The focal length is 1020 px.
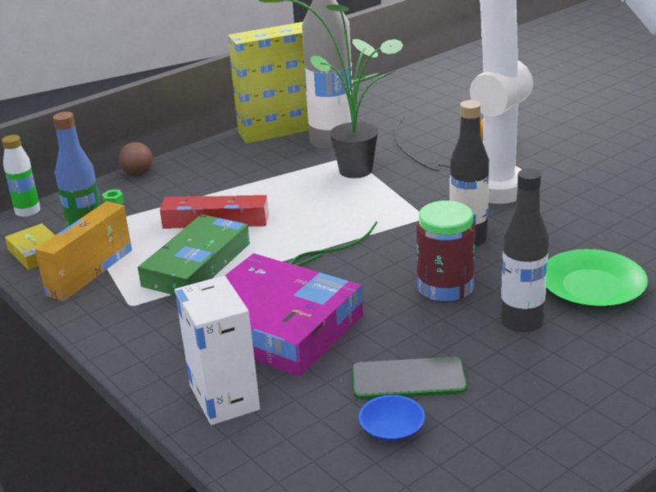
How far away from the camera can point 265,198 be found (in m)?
1.72

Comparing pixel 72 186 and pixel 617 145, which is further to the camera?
pixel 617 145

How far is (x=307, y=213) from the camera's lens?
174.3 cm

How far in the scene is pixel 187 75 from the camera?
2.05 metres

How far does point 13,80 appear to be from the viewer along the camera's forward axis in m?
4.77

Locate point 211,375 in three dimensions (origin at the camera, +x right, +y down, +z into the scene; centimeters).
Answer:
(-14.2, 15.9, 124.9)

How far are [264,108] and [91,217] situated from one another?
1.667ft

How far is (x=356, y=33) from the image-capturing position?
229.7 cm

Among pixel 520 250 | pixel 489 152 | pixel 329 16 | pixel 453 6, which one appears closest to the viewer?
pixel 520 250

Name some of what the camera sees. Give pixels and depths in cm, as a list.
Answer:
- box (84, 250): 156.3 cm
- bowl (391, 417): 127.2 cm

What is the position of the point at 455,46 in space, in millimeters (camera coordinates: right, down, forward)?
(314, -492, 2518)

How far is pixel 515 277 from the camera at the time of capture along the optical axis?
137.6 cm

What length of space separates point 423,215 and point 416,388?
0.27m

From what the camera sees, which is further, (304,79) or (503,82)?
(304,79)

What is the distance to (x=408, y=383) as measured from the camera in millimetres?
1321

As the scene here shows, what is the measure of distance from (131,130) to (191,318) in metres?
0.89

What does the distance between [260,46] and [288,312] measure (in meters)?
0.70

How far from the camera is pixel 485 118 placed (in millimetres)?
1690
